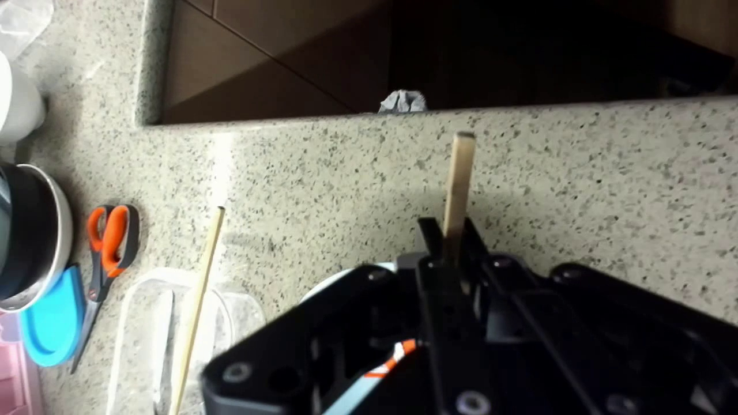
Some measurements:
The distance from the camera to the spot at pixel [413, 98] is 43.0 cm.
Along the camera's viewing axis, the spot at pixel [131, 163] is 47.8 cm out.
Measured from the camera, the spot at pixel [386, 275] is 12.1 cm away.
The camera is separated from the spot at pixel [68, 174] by 52.7 cm.
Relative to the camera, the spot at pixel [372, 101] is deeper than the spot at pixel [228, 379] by 102.4 cm.
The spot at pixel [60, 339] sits 48.0 cm from the camera.
